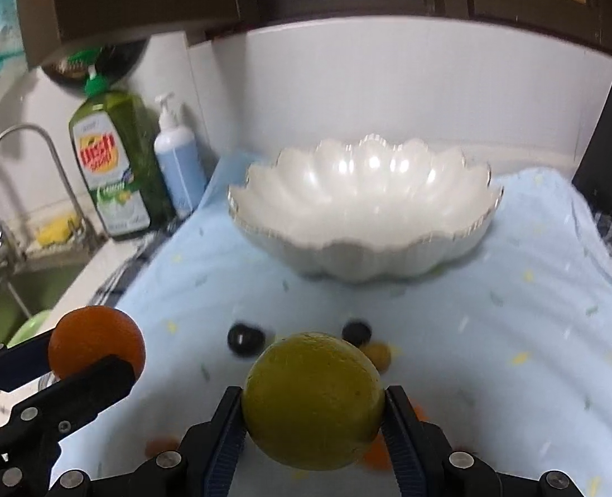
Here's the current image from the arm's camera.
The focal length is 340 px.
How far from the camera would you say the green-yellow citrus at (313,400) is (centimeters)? Looks like 9.2 centimeters.
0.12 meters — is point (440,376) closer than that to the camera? No.
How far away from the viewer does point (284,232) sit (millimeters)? Point (284,232) sits about 381 millimeters away.
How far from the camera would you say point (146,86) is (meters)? It's 0.455 meters away.
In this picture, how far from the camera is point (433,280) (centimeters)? The depth is 30.0 centimeters.
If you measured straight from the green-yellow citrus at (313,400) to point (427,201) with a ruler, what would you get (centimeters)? My estimate is 35.9 centimeters.
